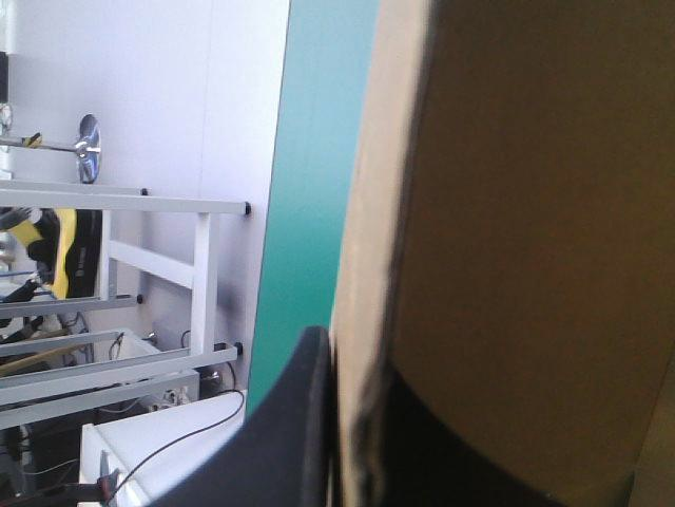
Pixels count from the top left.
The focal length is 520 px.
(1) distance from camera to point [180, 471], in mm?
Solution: 1405 millimetres
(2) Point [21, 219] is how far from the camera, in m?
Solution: 3.621 metres
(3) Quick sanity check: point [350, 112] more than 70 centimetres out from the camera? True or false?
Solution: false
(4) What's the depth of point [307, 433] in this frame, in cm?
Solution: 7.5 centimetres
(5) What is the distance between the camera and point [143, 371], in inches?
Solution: 71.6 inches
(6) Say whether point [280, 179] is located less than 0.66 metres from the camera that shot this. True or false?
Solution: true
